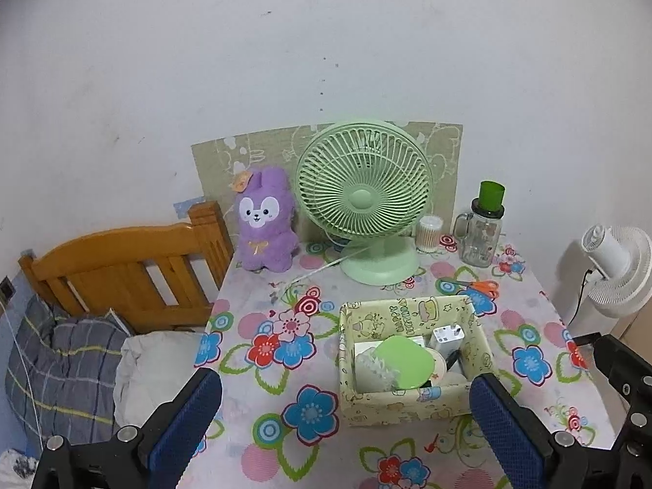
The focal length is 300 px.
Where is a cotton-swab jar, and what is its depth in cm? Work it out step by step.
Location: (430, 235)
Endpoints: (423, 252), (432, 215)
Size in pixels = sqrt((432 - 423)**2 + (252 - 215)**2) = 38 px
True size ~ 8.8 cm
Distance = focal length * true size / size in pixels = 300 * 8.8 / 38 = 69.5 cm
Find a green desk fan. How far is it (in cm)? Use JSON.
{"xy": [364, 198], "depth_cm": 43.0}
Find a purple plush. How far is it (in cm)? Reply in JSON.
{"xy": [265, 222], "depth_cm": 59.2}
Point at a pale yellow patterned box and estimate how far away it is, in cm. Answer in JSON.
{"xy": [408, 410], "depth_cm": 34.5}
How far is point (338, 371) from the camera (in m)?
0.461
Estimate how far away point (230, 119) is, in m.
0.524
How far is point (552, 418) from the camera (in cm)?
35.0
